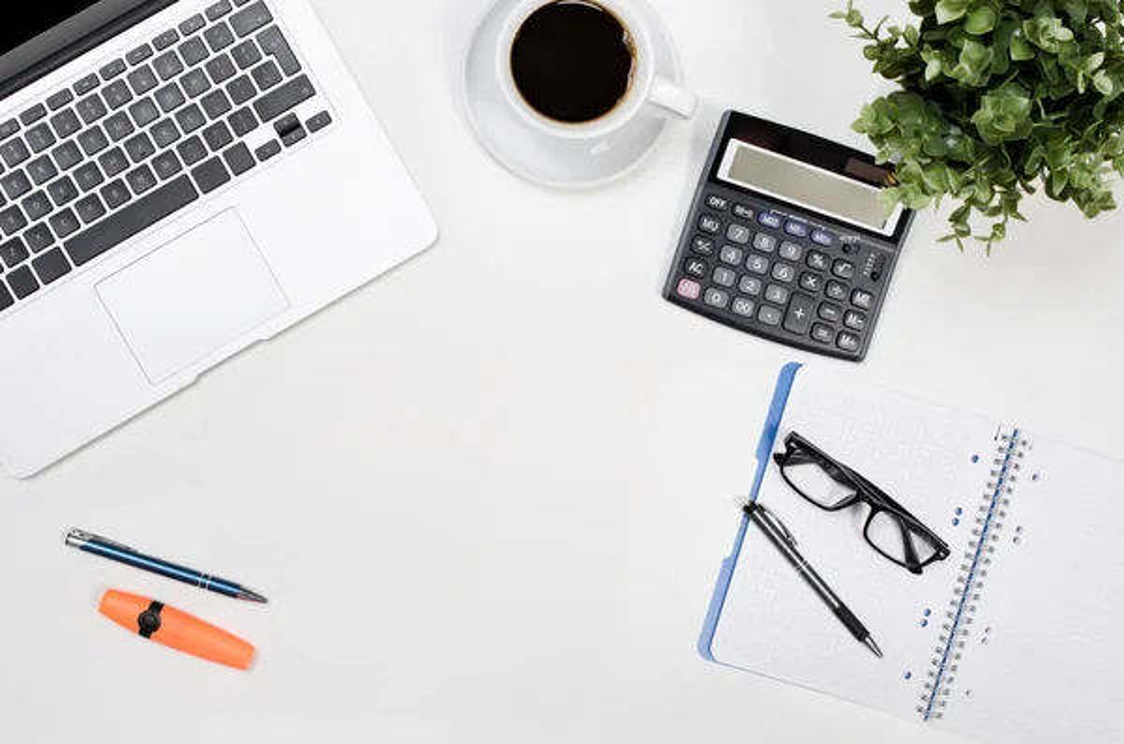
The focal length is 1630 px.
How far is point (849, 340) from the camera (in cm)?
108.8
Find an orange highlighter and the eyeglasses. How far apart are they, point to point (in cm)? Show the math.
Orange highlighter: pixel (175, 628), depth ≈ 109.6 cm
Eyeglasses: pixel (857, 491), depth ≈ 110.6 cm
Offset across the image ≈ 46.8 cm
Depth offset = 110.6 - 109.6 = 1.0 cm
Straight-line distance = √(offset across the image² + depth offset²) = √(46.8² + 1.0²) = 46.8 cm
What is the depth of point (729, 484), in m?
1.117
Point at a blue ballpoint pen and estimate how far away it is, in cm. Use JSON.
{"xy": [158, 566], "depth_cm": 109.5}
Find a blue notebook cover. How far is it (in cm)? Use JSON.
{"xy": [759, 478], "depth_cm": 111.5}
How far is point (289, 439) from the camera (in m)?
1.100
